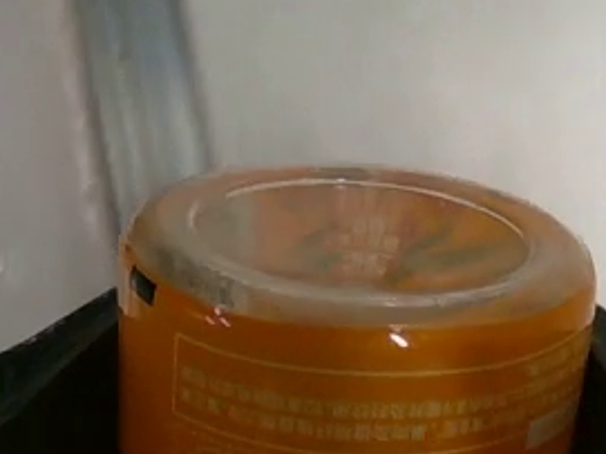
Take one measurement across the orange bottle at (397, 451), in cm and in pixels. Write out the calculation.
Actual span: about 5.8 cm
Endpoints: (121, 451), (569, 451)
Span in the image = 569 - 121 = 448 px
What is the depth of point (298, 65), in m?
0.244
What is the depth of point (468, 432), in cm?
10.0
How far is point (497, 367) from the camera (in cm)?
10.0
